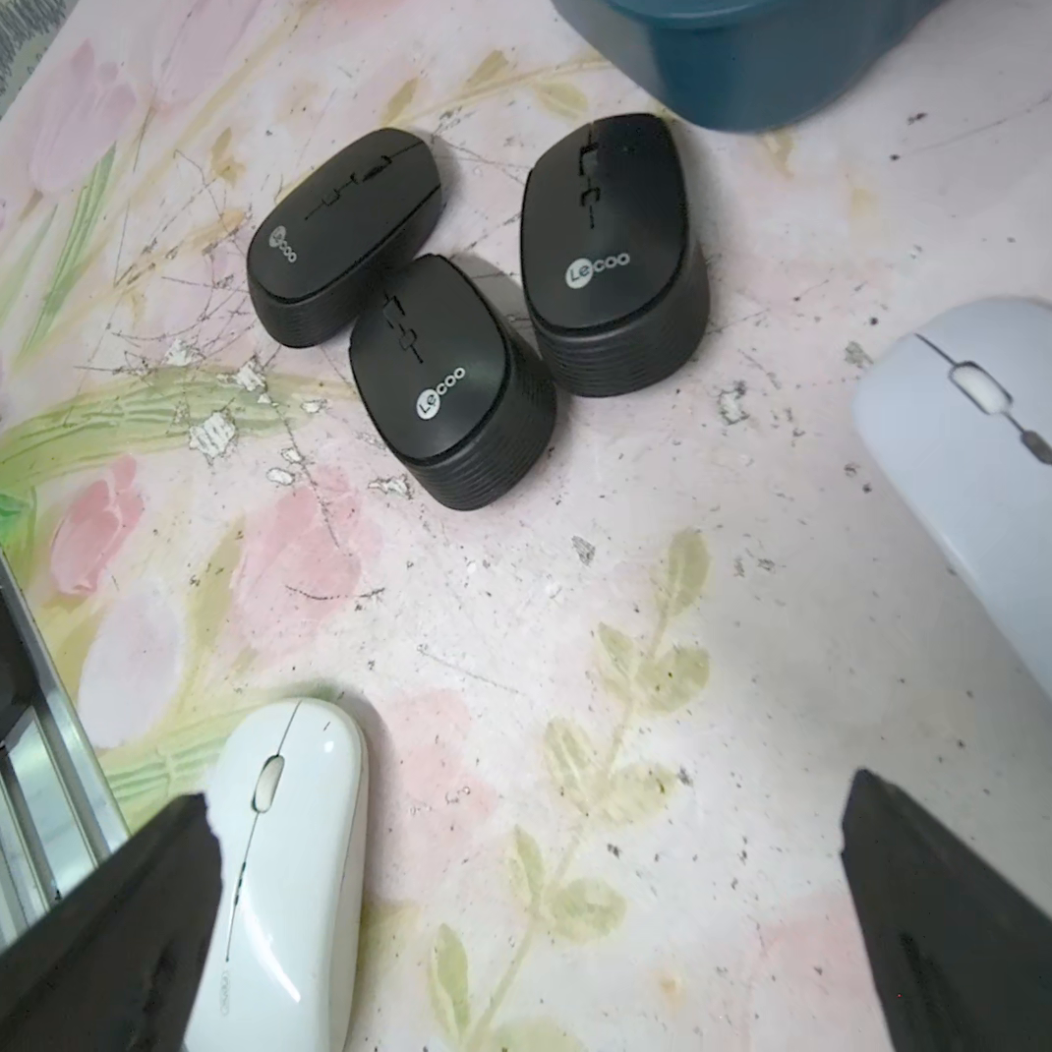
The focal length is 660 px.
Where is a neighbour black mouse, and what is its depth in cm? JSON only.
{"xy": [452, 381], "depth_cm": 21.6}
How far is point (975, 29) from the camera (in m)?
0.205
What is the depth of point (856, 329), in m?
0.198
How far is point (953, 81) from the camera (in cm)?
20.4
